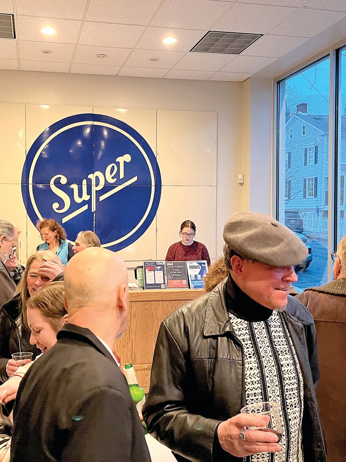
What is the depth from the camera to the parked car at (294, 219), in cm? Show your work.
Edges: (294, 210), (294, 231)
Real size across the view ≈ 32.2 cm
Apparent size = 231 - 210 = 21 px
Focal length ≈ 470 px
Depth = focal length × real size / apparent size = 470 × 32.2 / 21 = 720.7 cm
